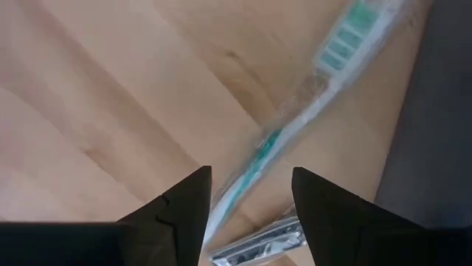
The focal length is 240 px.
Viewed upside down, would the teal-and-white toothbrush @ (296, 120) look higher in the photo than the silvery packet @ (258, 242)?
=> No.
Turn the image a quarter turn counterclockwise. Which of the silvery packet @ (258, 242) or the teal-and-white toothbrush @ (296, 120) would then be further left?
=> The teal-and-white toothbrush.
